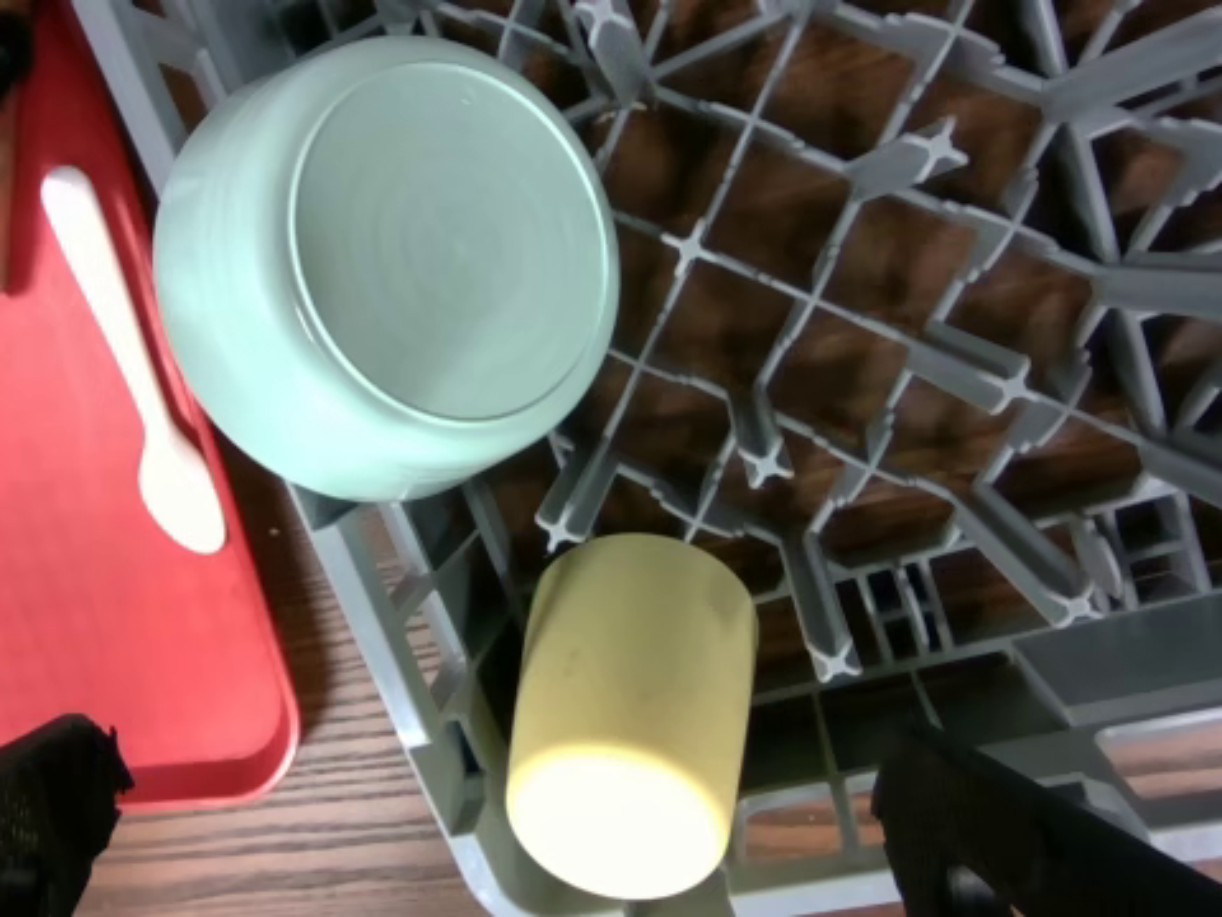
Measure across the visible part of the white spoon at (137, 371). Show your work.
Actual size ≈ 15.6 cm
Edges: (68, 166), (198, 552)
Size in pixels = √((198 - 68)² + (552 - 166)²) = 407 px
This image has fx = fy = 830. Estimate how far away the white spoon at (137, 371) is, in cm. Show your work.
Depth = focal length · actual size / size in pixels = 830 · 15.6 / 407 = 31.8 cm
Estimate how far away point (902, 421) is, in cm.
26.3
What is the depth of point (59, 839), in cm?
8.5
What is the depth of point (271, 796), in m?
0.367
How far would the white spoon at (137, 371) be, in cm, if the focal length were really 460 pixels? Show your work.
Depth = focal length · actual size / size in pixels = 460 · 15.6 / 407 = 17.6 cm
